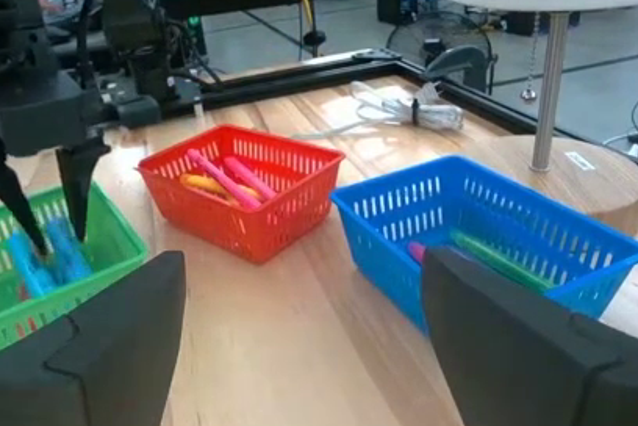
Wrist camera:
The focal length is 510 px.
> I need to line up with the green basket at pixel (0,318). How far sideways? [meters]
From here, 0.154m left.
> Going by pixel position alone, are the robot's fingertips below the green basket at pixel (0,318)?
No.
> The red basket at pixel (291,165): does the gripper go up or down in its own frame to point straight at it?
Move the gripper down.
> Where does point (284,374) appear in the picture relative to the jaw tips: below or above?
In the picture, point (284,374) is below the jaw tips.
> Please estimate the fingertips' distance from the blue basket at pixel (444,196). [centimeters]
Around 30.8cm to the blue basket at pixel (444,196).
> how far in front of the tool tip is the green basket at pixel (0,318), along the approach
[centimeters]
14.0cm ahead.
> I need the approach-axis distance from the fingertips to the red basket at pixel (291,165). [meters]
Still 0.338m.
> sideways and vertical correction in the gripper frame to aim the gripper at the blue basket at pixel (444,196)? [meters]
Shift 0.132m right and 0.089m down.
